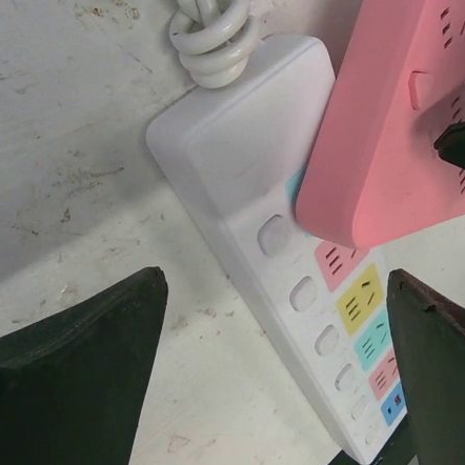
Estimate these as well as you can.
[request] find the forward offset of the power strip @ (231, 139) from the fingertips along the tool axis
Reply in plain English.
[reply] Approximately 1.8 in.
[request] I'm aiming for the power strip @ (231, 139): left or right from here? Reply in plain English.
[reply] It's left for the power strip @ (231, 139).
